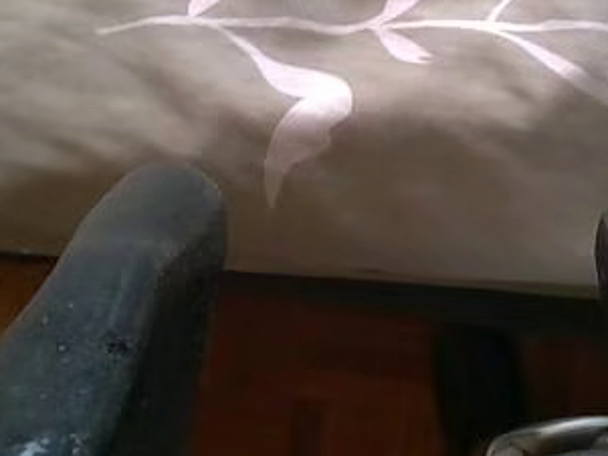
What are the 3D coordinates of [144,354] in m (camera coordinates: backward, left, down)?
(-0.066, 0.013, 0.010)

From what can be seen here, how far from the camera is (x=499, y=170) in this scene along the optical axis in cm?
25.6

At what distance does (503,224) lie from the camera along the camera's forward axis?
27.0 cm

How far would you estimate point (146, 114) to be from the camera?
27.0cm

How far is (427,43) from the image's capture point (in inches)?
9.92

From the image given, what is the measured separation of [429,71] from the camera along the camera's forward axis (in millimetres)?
252

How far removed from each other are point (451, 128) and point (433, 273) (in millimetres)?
65

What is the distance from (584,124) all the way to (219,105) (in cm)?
11.7

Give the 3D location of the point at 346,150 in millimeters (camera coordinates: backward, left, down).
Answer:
(-260, -14, -25)

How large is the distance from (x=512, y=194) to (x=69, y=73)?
0.153 metres

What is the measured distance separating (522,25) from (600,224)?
161 millimetres

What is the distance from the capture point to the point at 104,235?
78 mm

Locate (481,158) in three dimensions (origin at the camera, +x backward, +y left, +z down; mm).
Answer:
(-255, -57, -22)

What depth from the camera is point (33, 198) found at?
28.8 centimetres

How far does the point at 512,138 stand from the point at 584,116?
0.023 meters

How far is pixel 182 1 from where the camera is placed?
266 mm

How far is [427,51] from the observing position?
252 millimetres
